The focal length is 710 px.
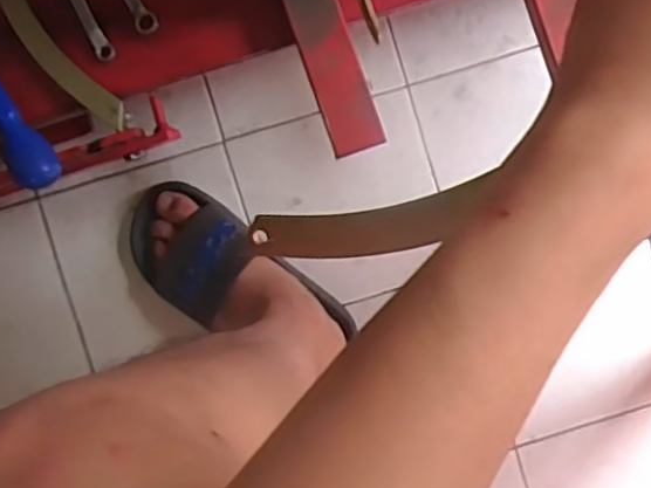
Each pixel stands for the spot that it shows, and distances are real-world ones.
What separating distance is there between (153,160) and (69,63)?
19.4 cm

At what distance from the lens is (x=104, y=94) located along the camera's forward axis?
1.700ft

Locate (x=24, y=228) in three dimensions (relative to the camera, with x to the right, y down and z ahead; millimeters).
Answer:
(-297, -15, 699)

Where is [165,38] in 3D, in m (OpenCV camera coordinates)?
(-0.121, -0.156, 0.531)

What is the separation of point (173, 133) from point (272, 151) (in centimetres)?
16.7

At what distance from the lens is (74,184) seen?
69.3 centimetres

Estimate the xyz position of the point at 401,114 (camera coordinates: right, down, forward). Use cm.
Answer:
(7.7, -13.3, 72.3)

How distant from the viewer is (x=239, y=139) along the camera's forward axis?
0.72 m

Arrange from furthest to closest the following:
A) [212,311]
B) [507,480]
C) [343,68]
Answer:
[507,480] → [212,311] → [343,68]

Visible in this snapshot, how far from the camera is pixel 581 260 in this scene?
16.4 centimetres

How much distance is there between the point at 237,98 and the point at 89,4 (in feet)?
0.68

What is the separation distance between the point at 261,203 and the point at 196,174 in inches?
2.82

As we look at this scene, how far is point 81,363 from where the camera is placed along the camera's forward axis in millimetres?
740

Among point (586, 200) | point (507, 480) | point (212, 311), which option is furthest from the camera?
point (507, 480)

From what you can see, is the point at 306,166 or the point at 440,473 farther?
the point at 306,166

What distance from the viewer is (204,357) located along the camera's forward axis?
15.08 inches

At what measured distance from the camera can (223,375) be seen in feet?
1.18

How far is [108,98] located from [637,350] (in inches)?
22.83

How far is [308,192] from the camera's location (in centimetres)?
71.7

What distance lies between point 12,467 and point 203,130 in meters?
0.52

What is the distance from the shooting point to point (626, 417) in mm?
753

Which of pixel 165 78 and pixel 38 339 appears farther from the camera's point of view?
pixel 38 339

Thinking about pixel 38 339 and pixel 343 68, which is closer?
pixel 343 68
